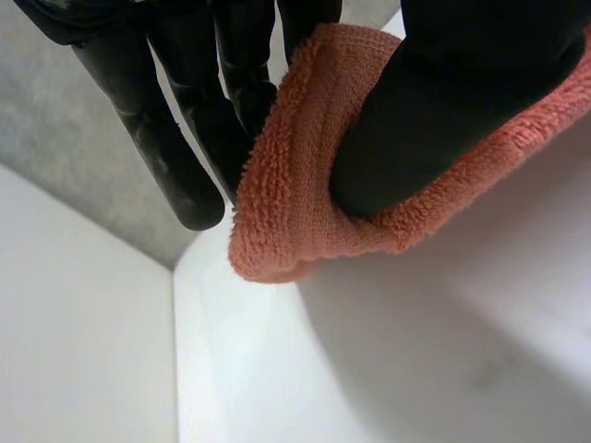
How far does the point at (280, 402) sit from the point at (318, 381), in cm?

4.1

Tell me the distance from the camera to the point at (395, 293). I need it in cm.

27.3

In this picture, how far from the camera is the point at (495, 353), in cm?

19.9

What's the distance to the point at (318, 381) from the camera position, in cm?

27.8

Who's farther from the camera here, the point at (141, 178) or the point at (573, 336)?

point at (141, 178)

